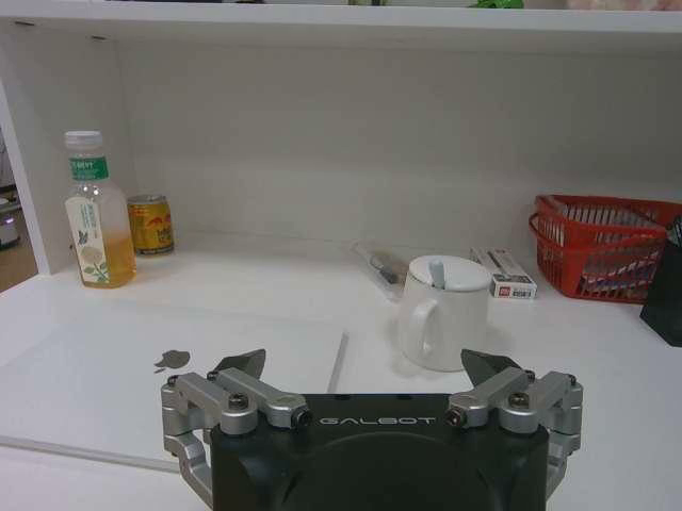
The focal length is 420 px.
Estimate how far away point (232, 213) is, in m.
0.788
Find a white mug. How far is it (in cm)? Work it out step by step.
Position in the image: (443, 303)
Edges: (438, 369), (448, 257)
Apparent size = sqrt((448 - 438)^2 + (369 - 257)^2) = 112 px
Physical size ≈ 11.8 cm
Distance from the camera = focal length * physical size / apparent size = 420 * 11.8 / 112 = 44.2 cm
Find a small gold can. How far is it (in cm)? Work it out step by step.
Position in the image: (147, 210)
Edges: (146, 195), (155, 254)
Apparent size = sqrt((155 - 146)^2 + (254 - 195)^2) = 60 px
Physical size ≈ 9.5 cm
Distance from the camera = focal length * physical size / apparent size = 420 * 9.5 / 60 = 66.5 cm
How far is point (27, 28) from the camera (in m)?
0.533
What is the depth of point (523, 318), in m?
0.540
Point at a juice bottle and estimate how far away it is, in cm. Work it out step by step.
Position in the image: (96, 202)
Edges: (85, 131), (108, 288)
Apparent size = sqrt((108 - 85)^2 + (288 - 131)^2) = 159 px
Physical size ≈ 20.4 cm
Distance from the camera = focal length * physical size / apparent size = 420 * 20.4 / 159 = 53.9 cm
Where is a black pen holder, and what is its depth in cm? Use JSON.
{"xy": [662, 313], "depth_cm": 51.3}
